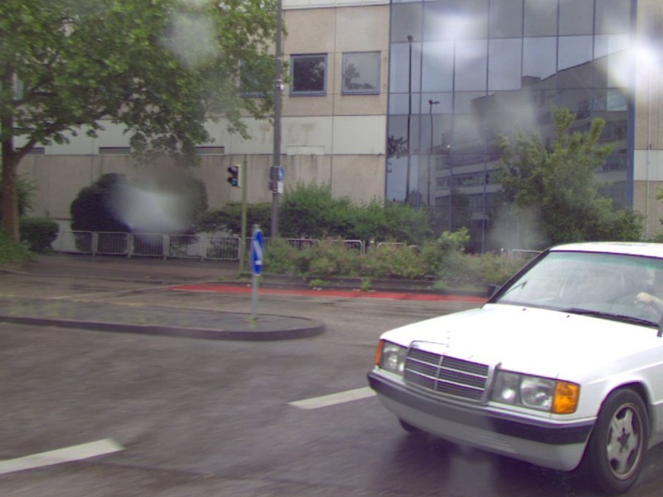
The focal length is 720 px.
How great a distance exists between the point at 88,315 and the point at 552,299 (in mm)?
6517

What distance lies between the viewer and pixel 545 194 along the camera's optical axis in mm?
23262

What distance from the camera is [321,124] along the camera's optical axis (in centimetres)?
3130

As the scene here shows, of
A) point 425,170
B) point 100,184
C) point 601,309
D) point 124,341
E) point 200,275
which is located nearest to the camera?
point 601,309

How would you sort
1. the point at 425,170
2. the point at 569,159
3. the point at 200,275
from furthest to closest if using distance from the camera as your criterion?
the point at 425,170
the point at 569,159
the point at 200,275

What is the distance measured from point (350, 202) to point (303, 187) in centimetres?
609

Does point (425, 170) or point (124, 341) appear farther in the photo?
point (425, 170)

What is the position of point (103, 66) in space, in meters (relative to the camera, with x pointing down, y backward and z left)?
(-4.41, -18.01, 5.71)

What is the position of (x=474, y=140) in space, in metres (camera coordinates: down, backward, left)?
(-4.30, -29.47, -5.92)

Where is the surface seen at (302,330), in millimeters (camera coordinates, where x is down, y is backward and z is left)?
(979, -9014, 361)

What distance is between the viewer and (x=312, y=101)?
3141cm

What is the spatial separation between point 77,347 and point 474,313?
4.81m

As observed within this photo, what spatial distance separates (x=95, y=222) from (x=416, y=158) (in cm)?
1314

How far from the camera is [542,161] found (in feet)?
74.1

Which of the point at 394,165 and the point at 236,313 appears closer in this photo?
the point at 236,313

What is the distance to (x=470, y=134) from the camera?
96.9 ft

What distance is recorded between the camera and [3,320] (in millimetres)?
9698

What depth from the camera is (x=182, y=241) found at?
2711cm

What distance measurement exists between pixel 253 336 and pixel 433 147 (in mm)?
22397

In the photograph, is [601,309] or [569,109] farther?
[569,109]

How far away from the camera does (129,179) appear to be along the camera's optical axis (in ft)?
91.0

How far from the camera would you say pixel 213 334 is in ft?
29.0

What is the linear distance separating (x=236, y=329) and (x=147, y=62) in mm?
10924
